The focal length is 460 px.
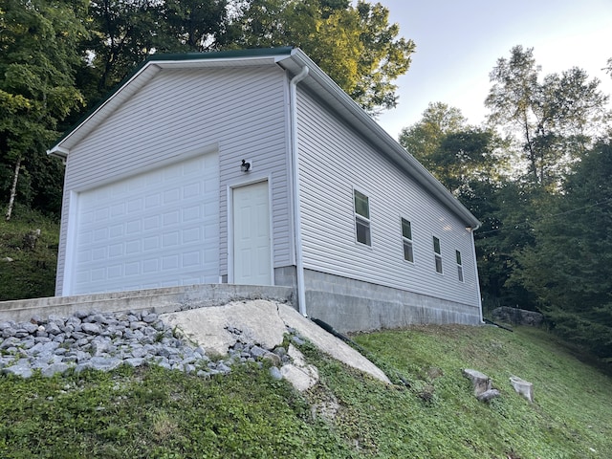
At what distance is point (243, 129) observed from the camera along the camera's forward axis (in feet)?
25.4

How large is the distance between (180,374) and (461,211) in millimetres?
14249

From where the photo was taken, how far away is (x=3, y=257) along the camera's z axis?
12125mm

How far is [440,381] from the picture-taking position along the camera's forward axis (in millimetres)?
5906

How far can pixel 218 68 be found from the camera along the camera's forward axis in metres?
8.32

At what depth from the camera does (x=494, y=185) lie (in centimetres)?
2750

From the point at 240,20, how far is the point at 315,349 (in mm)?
20350

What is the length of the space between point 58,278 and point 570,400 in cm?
1042

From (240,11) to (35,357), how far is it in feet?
71.2

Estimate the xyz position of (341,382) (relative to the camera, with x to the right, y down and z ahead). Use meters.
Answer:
(0.34, 1.46, 4.38)

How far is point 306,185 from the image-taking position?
7270 mm

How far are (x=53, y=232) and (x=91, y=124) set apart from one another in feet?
22.6

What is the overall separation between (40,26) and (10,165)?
15.5 feet

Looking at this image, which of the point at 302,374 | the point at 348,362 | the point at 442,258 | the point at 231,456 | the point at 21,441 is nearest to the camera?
the point at 21,441

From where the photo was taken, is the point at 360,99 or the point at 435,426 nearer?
the point at 435,426

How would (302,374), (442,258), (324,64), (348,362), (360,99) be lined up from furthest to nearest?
1. (360,99)
2. (324,64)
3. (442,258)
4. (348,362)
5. (302,374)

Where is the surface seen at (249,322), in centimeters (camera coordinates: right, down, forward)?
(-60, 98, 483)

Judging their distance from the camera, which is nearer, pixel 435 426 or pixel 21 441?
pixel 21 441

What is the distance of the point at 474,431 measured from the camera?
15.9 feet

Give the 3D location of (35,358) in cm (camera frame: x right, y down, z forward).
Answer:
(-191, 91, 324)

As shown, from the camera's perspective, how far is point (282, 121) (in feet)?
23.8

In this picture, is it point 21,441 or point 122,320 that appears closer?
point 21,441

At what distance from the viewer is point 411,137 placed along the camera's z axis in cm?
3397
